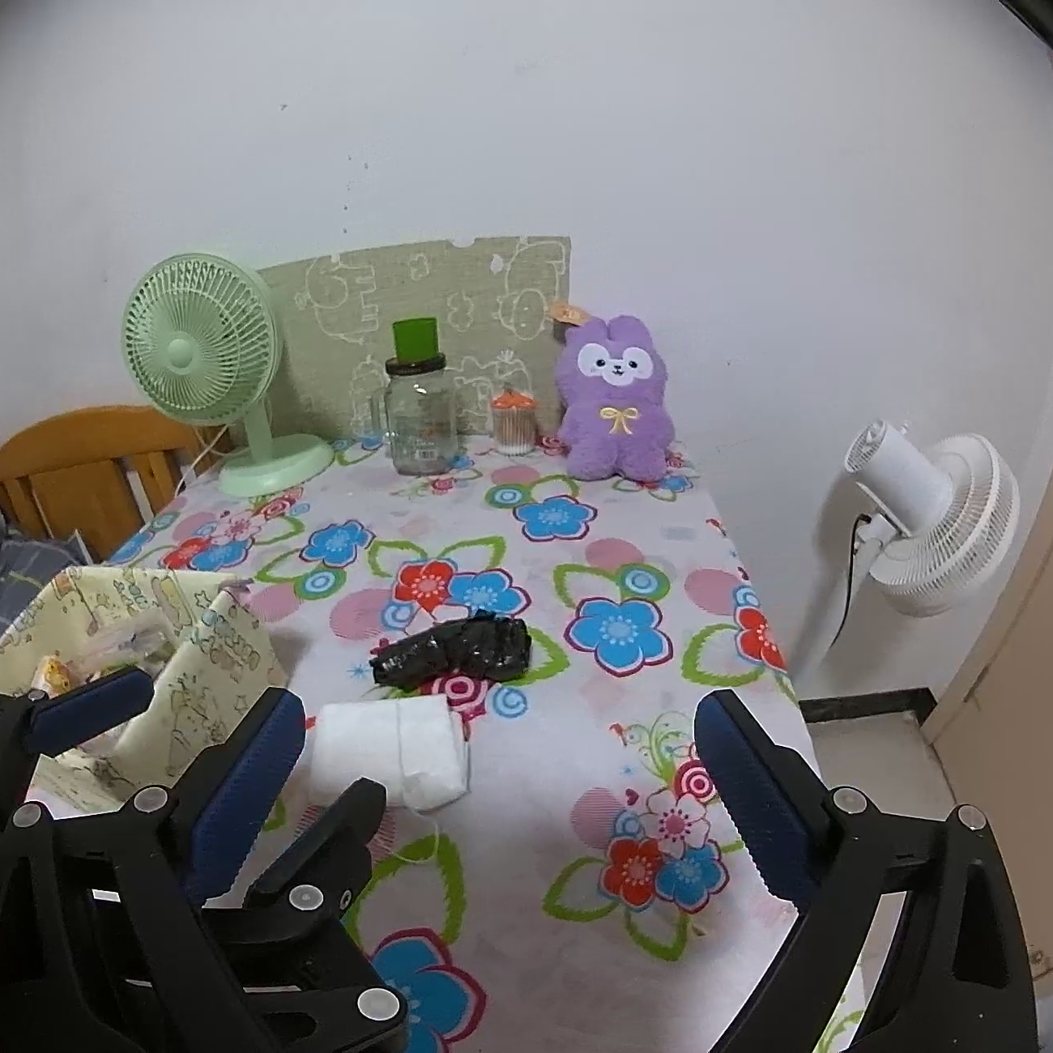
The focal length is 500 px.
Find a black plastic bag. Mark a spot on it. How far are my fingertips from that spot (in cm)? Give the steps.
Where the fingertips would meet: pixel (502, 692), depth ≈ 12.9 cm
Black plastic bag: pixel (482, 645), depth ≈ 32.4 cm
Ahead = object depth - fingertip depth = 32.4 - 12.9 = 19.5 cm
Right of the fingertips ≈ -1.1 cm
Down from the fingertips ≈ 2.2 cm
Straight-line distance = sqrt(ahead^2 + right^2 + down^2) = sqrt(19.5^2 + (-1.1)^2 + 2.2^2) = 19.7 cm
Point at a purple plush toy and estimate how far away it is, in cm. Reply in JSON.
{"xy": [616, 425], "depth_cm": 54.6}
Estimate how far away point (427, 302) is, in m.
0.621
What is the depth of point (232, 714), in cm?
25.7
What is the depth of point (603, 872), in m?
0.216
